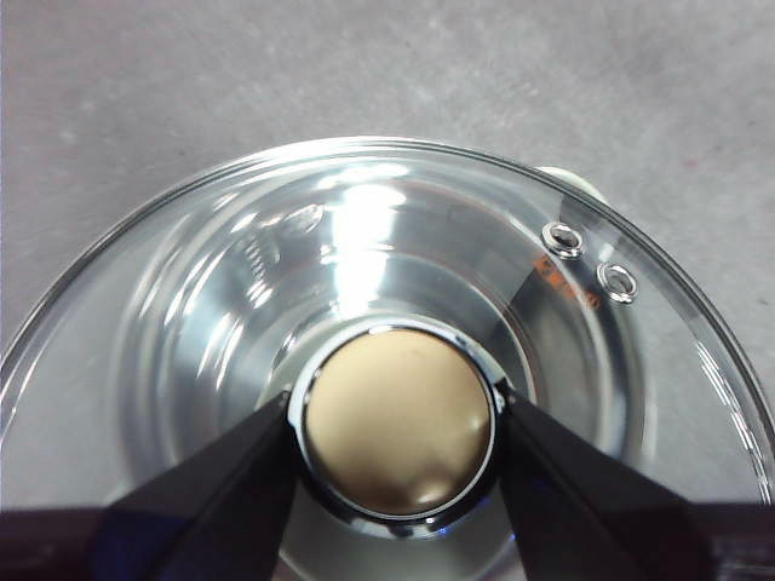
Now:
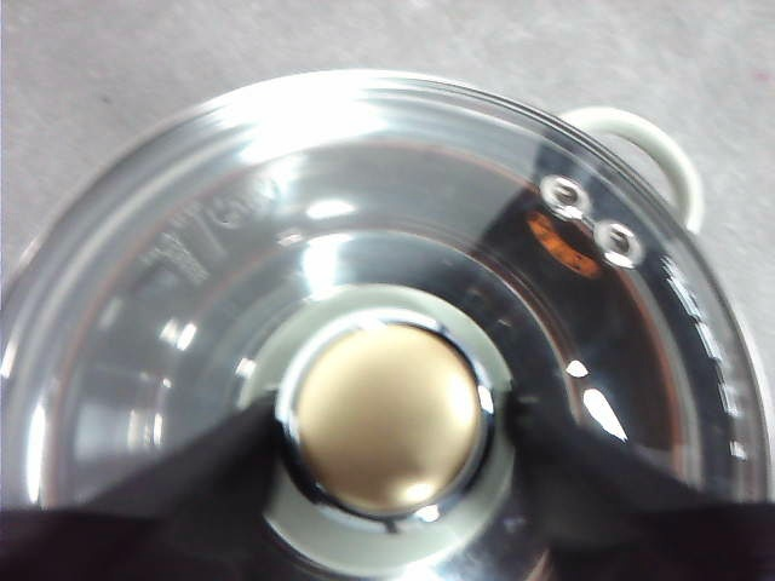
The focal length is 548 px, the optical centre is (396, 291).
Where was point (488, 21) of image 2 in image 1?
[478, 113]
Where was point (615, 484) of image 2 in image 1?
on the gripper
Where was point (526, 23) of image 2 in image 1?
[507, 116]
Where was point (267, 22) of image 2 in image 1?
[308, 104]
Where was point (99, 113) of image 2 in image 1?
[175, 163]
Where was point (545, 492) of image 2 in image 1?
on the gripper
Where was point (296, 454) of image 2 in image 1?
moved
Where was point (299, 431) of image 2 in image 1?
moved
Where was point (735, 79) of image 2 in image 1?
[669, 165]
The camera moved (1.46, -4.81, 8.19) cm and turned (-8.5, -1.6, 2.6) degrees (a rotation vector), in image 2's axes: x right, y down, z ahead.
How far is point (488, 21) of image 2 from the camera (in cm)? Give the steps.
Match in image 1: (478, 113)
Lens distortion: small
Without the rotation = (478, 113) rotated by (8.5, 1.6, -2.6) degrees = (489, 13)
Disparity in y = 13 - 21 = -8 px, too small to triangulate
Depth ≈ 38.3 cm
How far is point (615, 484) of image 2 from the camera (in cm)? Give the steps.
Match in image 1: it moves with the camera, so can't triangulate
Depth ≈ 8.4 cm
